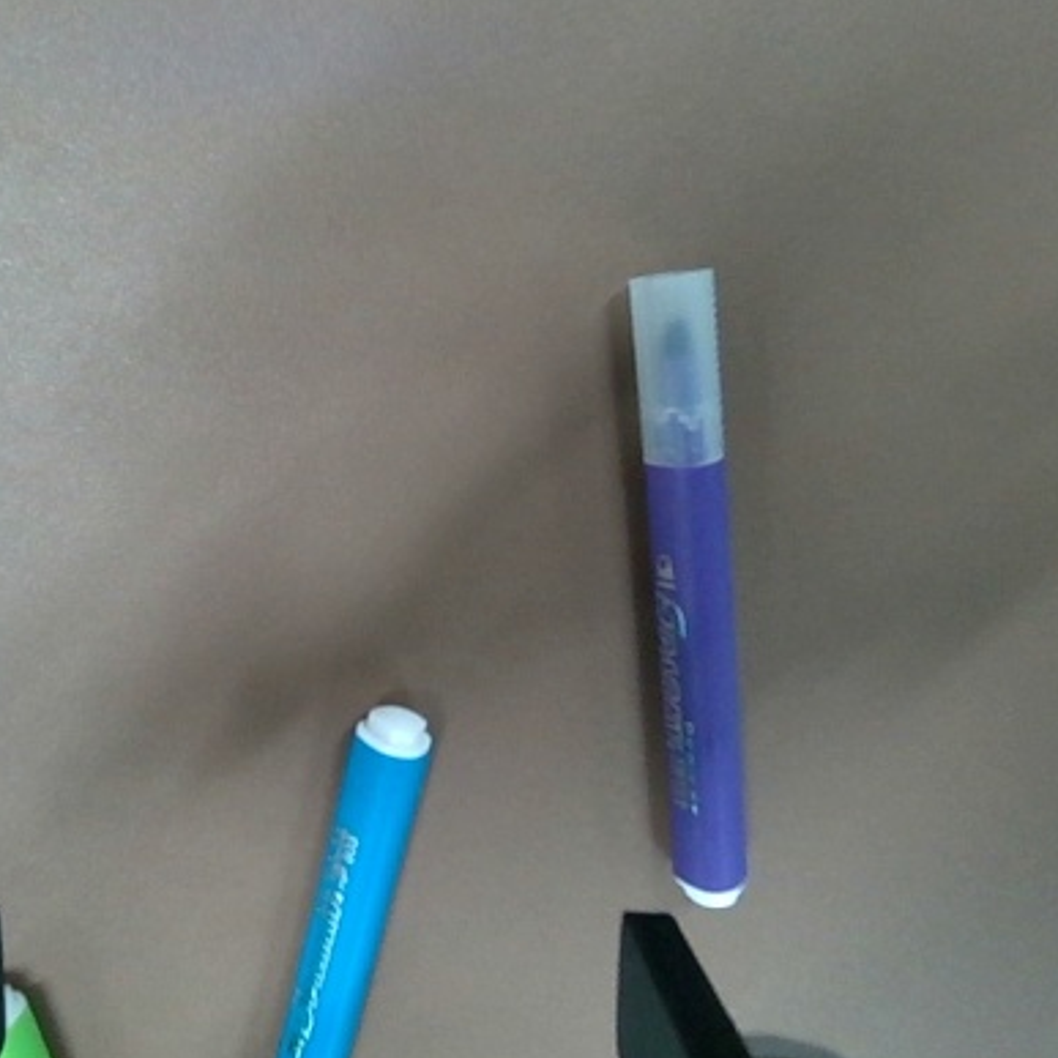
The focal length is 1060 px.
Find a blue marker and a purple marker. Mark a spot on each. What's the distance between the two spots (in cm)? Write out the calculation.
Blue marker: at (340, 944), depth ≈ 21.9 cm
Purple marker: at (698, 630), depth ≈ 20.6 cm
Offset in the image plane ≈ 9.7 cm
Depth offset = 21.9 − 20.6 = 1.3 cm
Distance = √(offset in the image plane² + depth offset²) = √(9.7² + 1.3²) = 9.8 cm
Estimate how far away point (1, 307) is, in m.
0.19
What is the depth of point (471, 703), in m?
0.22
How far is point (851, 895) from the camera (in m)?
0.24
